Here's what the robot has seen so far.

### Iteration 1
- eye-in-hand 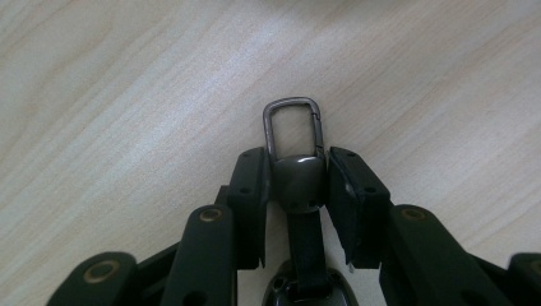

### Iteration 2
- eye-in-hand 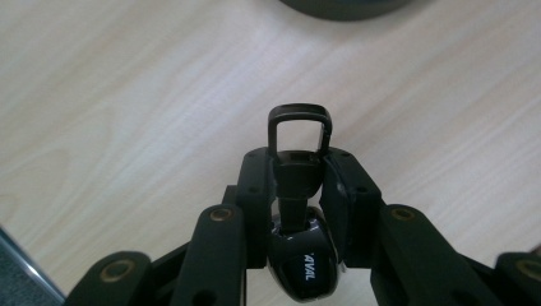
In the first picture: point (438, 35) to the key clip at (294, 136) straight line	0.07 m
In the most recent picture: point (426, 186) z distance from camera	0.19 m
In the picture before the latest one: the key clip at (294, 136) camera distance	0.11 m
